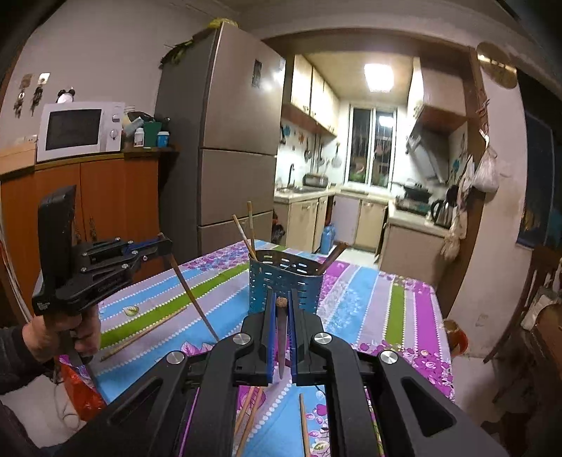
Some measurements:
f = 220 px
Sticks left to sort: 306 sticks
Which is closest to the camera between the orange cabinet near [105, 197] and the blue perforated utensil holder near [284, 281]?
The blue perforated utensil holder.
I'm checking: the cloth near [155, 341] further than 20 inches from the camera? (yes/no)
No.
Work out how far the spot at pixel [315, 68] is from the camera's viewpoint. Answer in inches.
74.9 inches.
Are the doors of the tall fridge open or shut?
The fridge doors are shut.
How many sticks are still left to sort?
306 sticks
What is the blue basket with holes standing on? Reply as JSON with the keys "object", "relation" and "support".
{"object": "blue basket", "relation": "on", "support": "table with a striped, flowered tablecloth"}
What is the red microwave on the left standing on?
The microwave is white; it's on a wooden cabinet.
